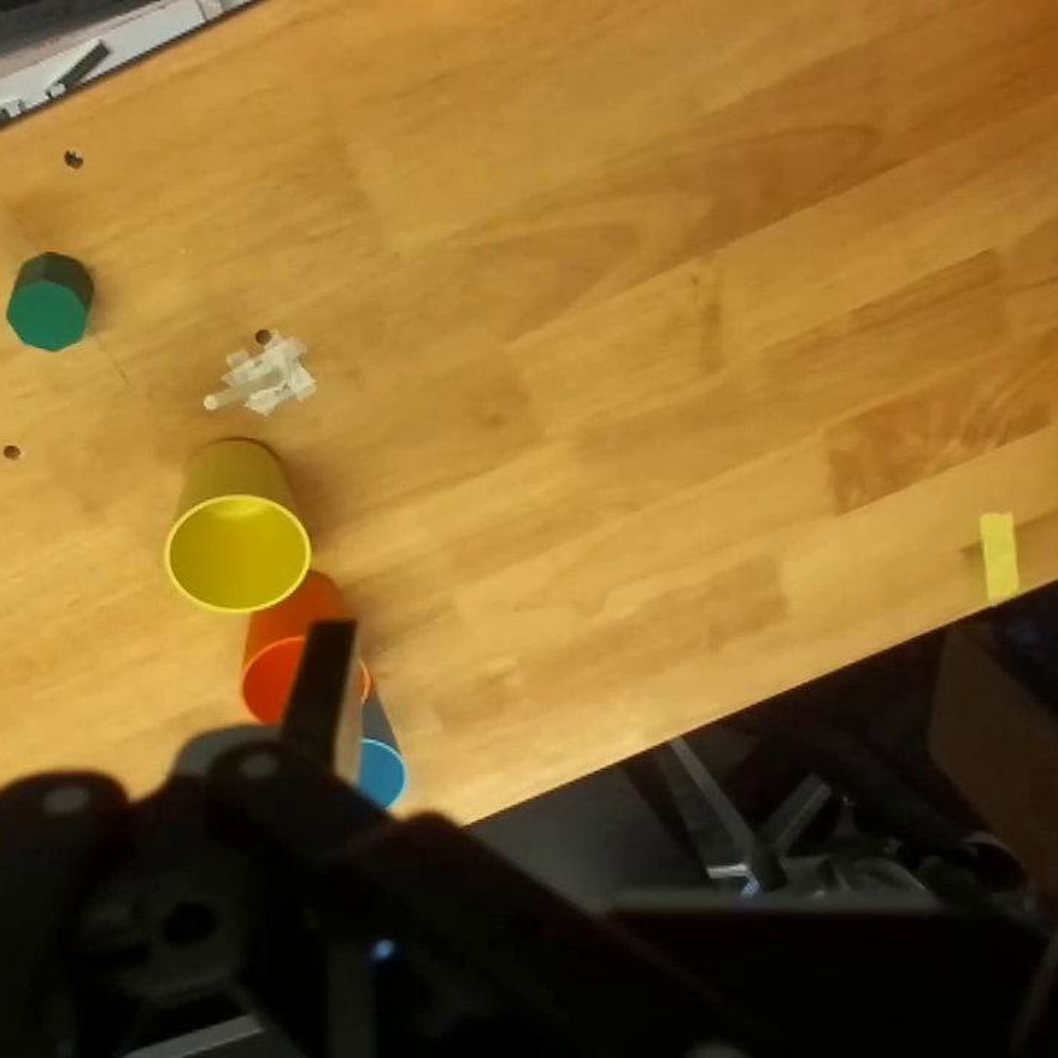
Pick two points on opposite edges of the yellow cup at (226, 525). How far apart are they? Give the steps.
Physical size ≈ 9.8 cm
Endpoints: (197, 452), (259, 609)
Size in the image = √((259 − 197)² + (609 − 452)²) = 169 px
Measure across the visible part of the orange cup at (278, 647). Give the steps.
Physical size ≈ 9.1 cm
Endpoints: (243, 699), (326, 577)
Size in the image = √((326 − 243)² + (699 − 577)²) = 148 px
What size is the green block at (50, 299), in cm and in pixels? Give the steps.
Physical size ≈ 4.8 cm
Endpoints: (39, 346), (61, 257)
Size in the image = √((61 − 39)² + (346 − 257)²) = 92 px
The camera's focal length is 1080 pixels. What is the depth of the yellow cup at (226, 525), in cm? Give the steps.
Distance = focal length × physical size ÷ size in the image = 1080 × 9.8 ÷ 169 = 62.6 cm
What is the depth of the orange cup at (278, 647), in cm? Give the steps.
Distance = focal length × physical size ÷ size in the image = 1080 × 9.1 ÷ 148 = 66.4 cm
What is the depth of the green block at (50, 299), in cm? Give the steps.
Distance = focal length × physical size ÷ size in the image = 1080 × 4.8 ÷ 92 = 56.3 cm
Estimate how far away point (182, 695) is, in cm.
73.9
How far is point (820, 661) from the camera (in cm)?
82.8
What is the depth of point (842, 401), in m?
0.696
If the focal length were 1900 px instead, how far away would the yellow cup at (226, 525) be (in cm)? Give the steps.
Distance = focal length × physical size ÷ size in the image = 1900 × 9.8 ÷ 169 = 110.2 cm
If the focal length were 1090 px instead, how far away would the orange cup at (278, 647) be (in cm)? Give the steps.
Distance = focal length × physical size ÷ size in the image = 1090 × 9.1 ÷ 148 = 67.0 cm
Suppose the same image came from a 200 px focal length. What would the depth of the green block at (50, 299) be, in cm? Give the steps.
Distance = focal length × physical size ÷ size in the image = 200 × 4.8 ÷ 92 = 10.4 cm
